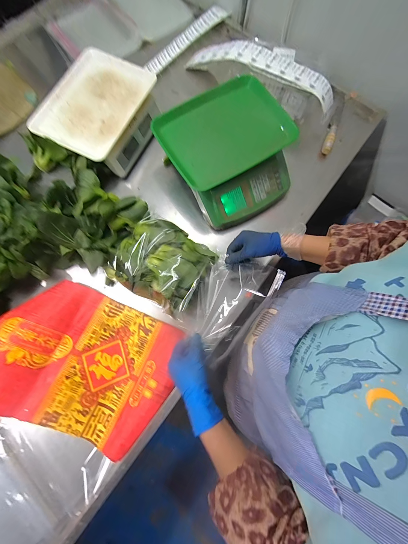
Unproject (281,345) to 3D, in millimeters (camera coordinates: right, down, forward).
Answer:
(93, 88, 262)

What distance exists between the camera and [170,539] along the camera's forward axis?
3.663 ft

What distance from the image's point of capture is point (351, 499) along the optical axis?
162mm

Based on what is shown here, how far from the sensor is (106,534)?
42.66 inches

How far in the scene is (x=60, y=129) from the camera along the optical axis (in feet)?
1.696

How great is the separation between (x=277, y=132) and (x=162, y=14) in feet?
2.318

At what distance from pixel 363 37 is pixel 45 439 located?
119.3 cm

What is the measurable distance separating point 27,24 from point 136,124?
2.309ft

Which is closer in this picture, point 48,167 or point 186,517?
point 48,167

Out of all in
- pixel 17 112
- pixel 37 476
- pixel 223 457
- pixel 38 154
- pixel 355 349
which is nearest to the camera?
pixel 355 349

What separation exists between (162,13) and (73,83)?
0.541 metres

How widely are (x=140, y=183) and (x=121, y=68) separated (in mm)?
277

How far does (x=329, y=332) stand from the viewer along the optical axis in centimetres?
24.5

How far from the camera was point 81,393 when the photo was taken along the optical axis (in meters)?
0.462

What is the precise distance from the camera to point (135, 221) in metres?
0.526

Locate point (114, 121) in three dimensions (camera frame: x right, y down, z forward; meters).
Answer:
(-0.219, -0.366, 0.529)

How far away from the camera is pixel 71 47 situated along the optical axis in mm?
678

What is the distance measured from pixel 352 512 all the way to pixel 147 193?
0.627m

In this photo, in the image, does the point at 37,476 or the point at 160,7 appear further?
the point at 160,7

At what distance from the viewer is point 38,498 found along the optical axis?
1.387ft

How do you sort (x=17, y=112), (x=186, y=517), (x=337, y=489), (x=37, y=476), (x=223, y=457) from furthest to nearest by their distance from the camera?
(x=186, y=517) > (x=17, y=112) > (x=37, y=476) > (x=223, y=457) > (x=337, y=489)

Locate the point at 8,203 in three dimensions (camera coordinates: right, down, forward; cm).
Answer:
(-42.7, -15.0, 47.7)

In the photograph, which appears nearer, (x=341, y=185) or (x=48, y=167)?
(x=48, y=167)
